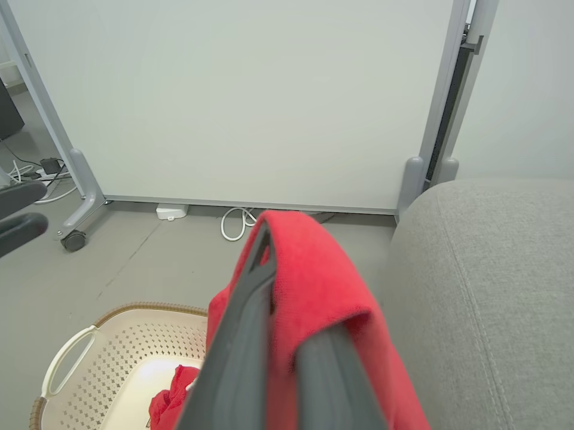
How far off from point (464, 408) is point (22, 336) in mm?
850

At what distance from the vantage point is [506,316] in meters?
0.247

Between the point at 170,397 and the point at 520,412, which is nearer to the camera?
the point at 520,412

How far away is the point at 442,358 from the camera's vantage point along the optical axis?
267mm

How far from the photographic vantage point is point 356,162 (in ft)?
2.416

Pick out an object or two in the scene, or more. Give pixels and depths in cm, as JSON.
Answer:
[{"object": "seat", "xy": [531, 287], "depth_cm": 25.9}, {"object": "basket", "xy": [101, 353], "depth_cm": 48.3}, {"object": "castor", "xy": [73, 240], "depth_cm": 83.0}]

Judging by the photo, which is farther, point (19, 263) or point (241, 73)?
point (19, 263)

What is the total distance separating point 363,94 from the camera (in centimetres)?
63.4

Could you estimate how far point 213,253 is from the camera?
814 mm

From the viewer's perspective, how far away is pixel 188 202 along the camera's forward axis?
90.5 centimetres

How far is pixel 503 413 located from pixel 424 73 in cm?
59.7

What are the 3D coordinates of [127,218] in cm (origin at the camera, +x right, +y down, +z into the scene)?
(-53.3, 1.1, 96.3)

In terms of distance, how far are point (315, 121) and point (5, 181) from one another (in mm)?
1261

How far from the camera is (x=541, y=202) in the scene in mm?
355

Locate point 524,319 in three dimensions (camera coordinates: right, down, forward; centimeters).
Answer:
(19.9, 8.8, 24.0)

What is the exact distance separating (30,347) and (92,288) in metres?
0.173

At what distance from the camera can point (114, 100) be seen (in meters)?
0.727

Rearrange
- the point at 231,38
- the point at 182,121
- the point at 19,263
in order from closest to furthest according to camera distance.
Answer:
the point at 231,38
the point at 182,121
the point at 19,263
